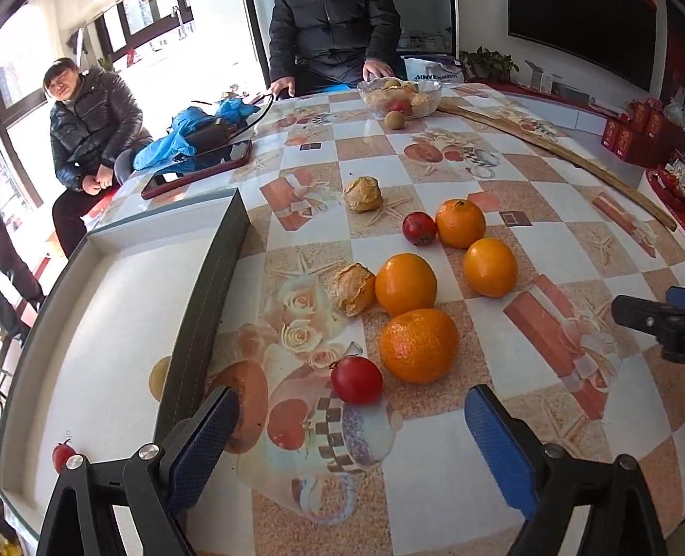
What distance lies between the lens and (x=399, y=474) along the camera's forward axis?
11.1 cm

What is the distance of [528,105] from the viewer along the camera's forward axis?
155.4 cm

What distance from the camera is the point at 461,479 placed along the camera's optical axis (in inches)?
4.12

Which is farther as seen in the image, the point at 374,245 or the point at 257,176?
the point at 257,176

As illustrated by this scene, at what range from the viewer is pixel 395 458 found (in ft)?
0.383

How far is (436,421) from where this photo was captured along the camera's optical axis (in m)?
0.126

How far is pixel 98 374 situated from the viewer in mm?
160

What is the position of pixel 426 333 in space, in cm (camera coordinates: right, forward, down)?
(3.7, 12.5, 2.4)

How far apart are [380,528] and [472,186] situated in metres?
0.270

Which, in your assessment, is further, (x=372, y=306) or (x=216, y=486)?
(x=372, y=306)

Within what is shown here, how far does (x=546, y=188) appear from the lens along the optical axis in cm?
24.5

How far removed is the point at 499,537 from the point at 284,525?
0.099m

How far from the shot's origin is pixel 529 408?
0.396 ft

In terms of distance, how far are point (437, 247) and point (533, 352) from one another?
9.7 cm

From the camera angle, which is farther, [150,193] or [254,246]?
[150,193]

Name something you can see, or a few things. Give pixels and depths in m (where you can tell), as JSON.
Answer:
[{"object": "small red fruit", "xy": [61, 455]}, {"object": "loose brown fruit", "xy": [395, 119], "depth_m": 0.344}, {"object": "blue bag", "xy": [187, 131], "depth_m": 0.382}, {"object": "white tray", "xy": [114, 315], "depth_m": 0.198}, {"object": "red tomato", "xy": [356, 379], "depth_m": 0.127}, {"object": "phone", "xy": [198, 167], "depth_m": 0.348}]

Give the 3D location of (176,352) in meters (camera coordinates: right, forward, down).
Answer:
(-0.082, 0.128, 0.035)

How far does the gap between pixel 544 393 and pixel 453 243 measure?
112 millimetres
